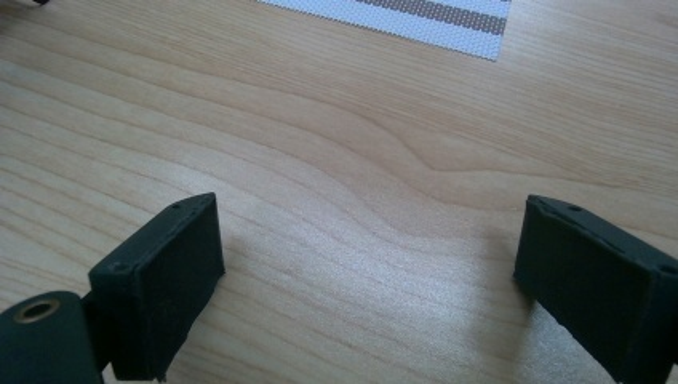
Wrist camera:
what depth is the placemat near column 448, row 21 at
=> 5.7 inches, roughly.
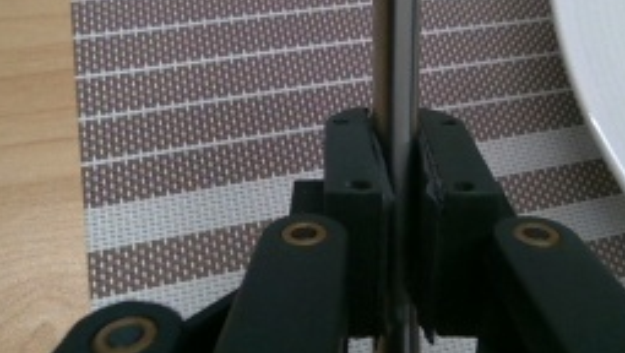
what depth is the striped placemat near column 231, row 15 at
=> 6.3 inches, roughly.
